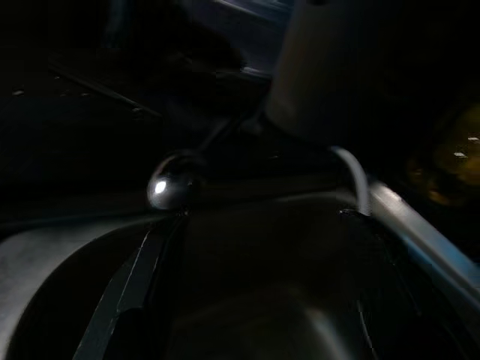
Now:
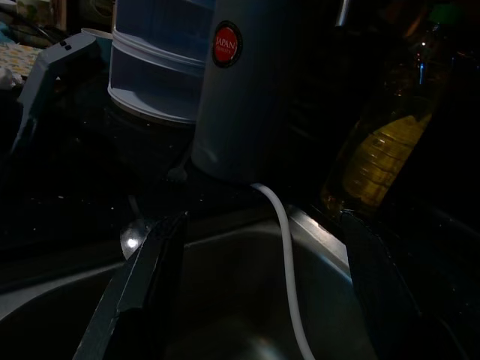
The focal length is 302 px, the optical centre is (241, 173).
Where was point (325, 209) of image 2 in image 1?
[410, 184]
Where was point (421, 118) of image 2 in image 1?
out of view
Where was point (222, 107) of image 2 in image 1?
[309, 54]
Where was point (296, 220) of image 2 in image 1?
[373, 191]
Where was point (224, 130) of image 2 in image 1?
[308, 81]
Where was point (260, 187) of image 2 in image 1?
[339, 151]
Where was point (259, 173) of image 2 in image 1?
[339, 135]
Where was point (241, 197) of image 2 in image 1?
[317, 159]
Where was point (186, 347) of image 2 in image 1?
[240, 304]
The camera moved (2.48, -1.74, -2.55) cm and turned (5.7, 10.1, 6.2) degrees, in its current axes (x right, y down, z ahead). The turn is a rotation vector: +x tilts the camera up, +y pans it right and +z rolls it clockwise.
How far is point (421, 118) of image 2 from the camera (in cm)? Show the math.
Match in image 1: out of view, so can't triangulate
Depth by eye ≈ 34.1 cm
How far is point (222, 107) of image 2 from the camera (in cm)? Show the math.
Match in image 1: (309, 54)
Lens distortion: small
Corrected for the turn = (309, 54) rotated by (-5.7, -10.1, -6.2) degrees = (243, 86)
Parallax in x = 243 - 222 = 21 px
Pixels from centre = 243 - 241 = 2 px
Depth = (focal length · move right - pixels from centre · move ahead) / parallax = (302 · 2.48 - 2 · (-2.55)) / 21 = (748.96 - (-5.1)) / 21 = 754.06 / 21 = 35.9 cm
